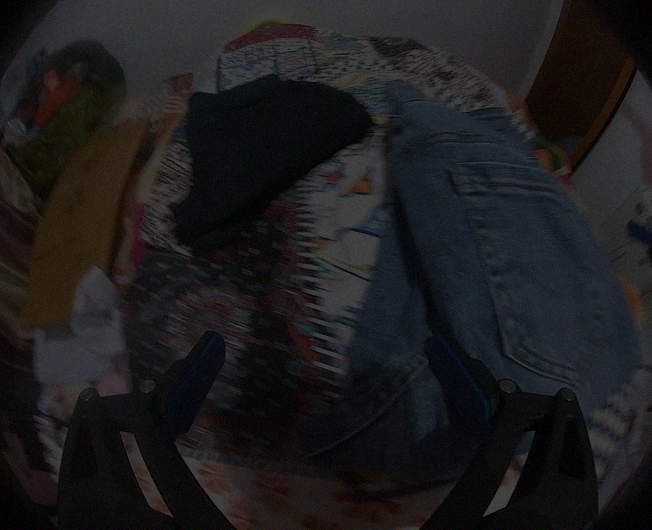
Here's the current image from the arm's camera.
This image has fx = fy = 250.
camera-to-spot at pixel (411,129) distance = 15.3 cm
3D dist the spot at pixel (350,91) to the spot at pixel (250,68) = 29.3 cm
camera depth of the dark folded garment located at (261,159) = 25.9 cm
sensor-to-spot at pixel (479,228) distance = 11.7 cm
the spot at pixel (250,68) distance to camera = 41.8 cm
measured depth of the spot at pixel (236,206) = 25.4 cm
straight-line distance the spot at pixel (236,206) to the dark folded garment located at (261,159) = 6.1 cm
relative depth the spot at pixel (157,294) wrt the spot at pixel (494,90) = -15.5 cm
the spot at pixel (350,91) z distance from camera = 31.4 cm
